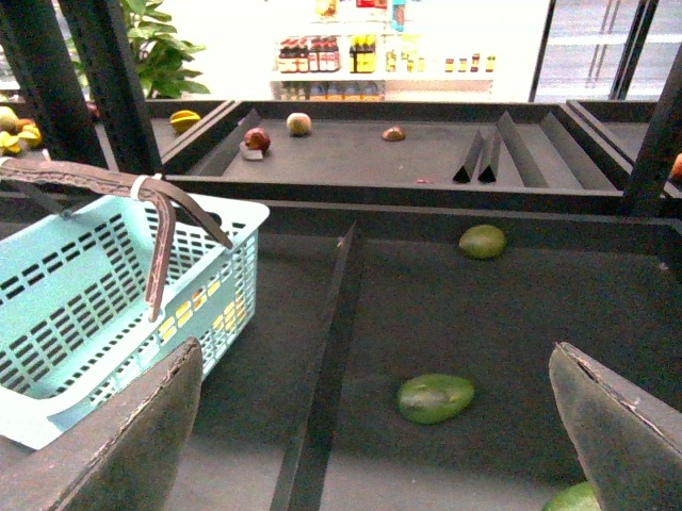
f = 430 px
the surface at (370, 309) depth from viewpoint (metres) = 0.73
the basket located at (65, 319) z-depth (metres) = 0.60
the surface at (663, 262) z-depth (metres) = 0.81
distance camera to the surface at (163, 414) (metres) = 0.08
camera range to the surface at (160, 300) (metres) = 0.40
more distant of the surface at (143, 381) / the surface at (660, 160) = surface at (660, 160)
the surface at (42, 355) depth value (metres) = 0.57
